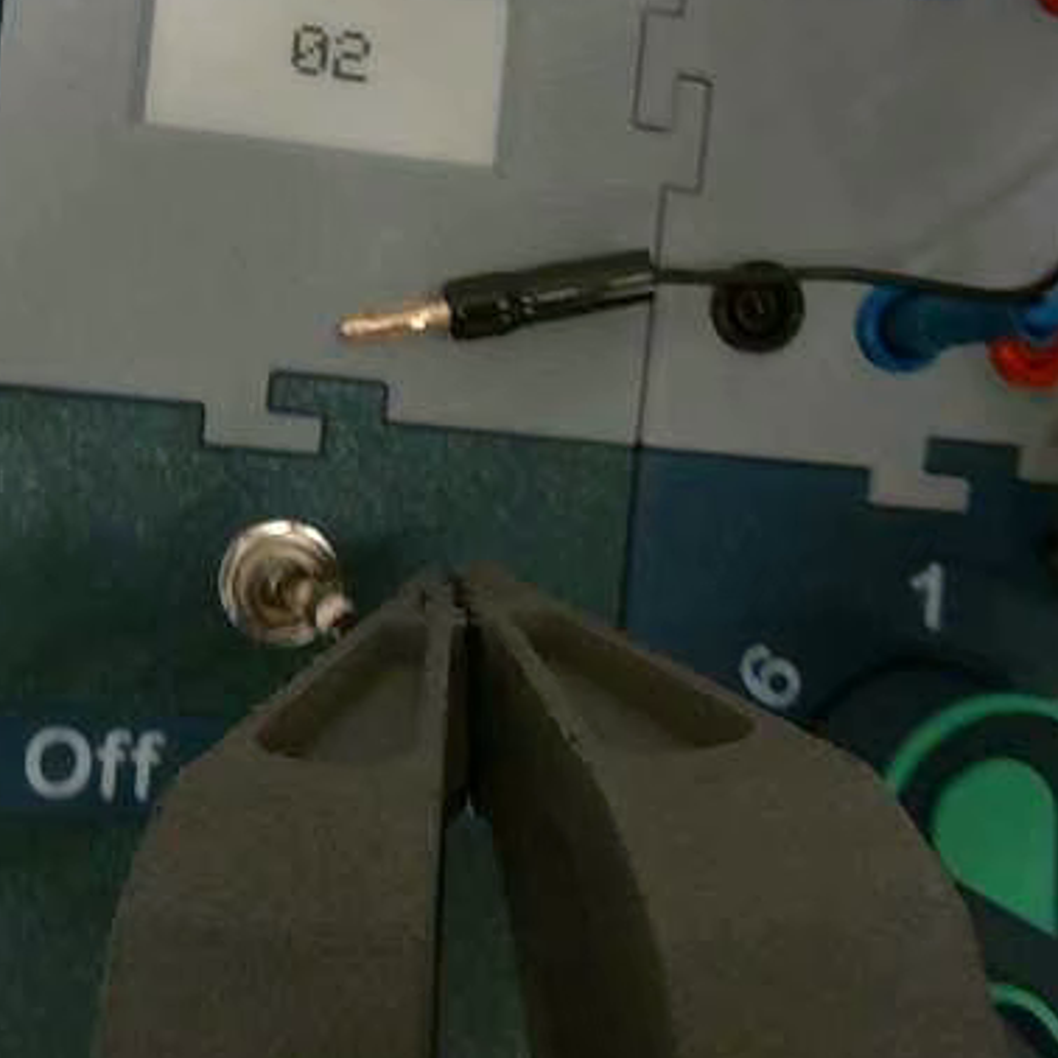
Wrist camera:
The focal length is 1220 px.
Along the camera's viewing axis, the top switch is 174 mm out.
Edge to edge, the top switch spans 18 mm.
